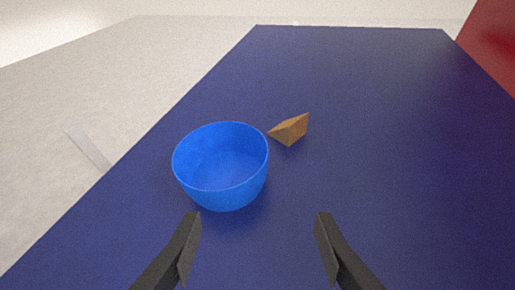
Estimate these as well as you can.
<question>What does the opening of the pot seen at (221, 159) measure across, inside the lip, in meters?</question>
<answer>0.129</answer>
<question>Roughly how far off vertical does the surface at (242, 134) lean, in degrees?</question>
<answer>4</answer>
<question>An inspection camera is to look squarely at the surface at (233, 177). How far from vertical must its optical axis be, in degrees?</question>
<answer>0</answer>
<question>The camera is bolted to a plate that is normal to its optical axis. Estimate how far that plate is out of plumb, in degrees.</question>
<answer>44</answer>
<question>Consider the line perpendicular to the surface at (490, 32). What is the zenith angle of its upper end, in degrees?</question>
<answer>90</answer>
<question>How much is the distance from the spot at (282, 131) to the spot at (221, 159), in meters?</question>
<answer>0.116</answer>
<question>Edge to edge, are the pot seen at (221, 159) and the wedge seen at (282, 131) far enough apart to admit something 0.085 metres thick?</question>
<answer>No</answer>
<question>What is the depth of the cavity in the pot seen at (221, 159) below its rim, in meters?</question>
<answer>0.060</answer>
